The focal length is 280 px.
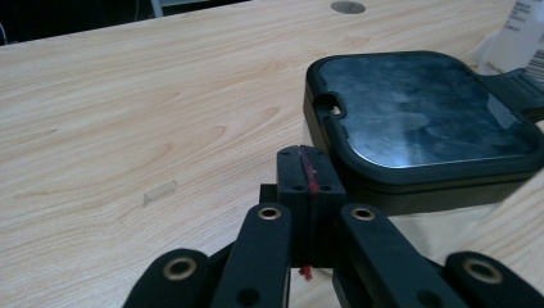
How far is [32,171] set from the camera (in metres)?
0.188

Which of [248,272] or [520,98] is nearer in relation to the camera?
[248,272]

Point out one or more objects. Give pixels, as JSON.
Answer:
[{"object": "black clip lid", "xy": [424, 116]}, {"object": "small clear scrap", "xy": [159, 191]}]

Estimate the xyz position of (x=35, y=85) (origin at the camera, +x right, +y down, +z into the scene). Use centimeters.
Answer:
(-21.8, -6.4, 25.4)

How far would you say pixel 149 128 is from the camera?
0.219 metres

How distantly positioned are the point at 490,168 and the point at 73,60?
1.154 ft

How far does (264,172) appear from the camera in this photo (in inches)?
7.54

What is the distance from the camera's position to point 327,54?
0.303m

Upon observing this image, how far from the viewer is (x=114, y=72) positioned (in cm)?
27.1

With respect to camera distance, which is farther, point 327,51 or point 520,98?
point 327,51

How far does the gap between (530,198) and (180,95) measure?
272 mm

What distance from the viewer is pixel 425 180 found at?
7.7 centimetres

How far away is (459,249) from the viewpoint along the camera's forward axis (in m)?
0.156

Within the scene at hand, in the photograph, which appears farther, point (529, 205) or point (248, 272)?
point (529, 205)

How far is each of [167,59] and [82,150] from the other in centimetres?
13.3

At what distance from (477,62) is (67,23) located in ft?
4.941

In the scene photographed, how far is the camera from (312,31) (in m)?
0.341

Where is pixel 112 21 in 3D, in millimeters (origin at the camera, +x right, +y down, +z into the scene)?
(-844, -702, 1457)
